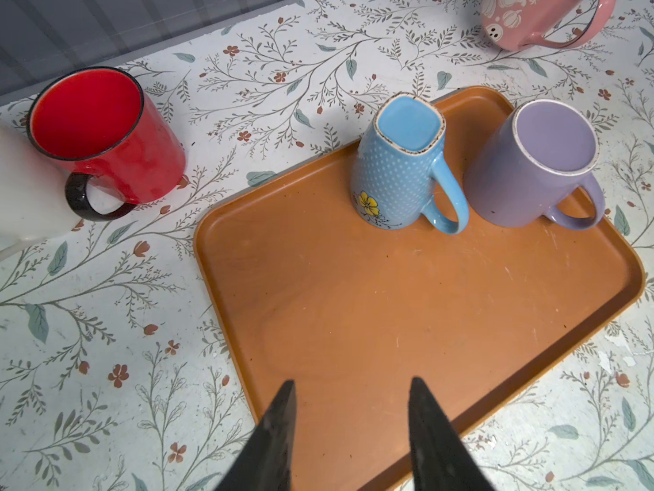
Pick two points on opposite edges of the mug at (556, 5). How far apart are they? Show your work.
Physical span ≈ 13.1 cm
Edges: (480, 5), (614, 5)
Apparent span = 614 - 480 = 134 px
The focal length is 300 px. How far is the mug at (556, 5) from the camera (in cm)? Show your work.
Depth = focal length × physical span / apparent span = 300 × 13.1 / 134 = 29.3 cm
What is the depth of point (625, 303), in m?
0.281
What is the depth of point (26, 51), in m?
0.351
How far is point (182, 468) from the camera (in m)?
0.234
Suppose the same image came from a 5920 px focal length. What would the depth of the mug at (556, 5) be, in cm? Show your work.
Depth = focal length × physical span / apparent span = 5920 × 13.1 / 134 = 578.7 cm
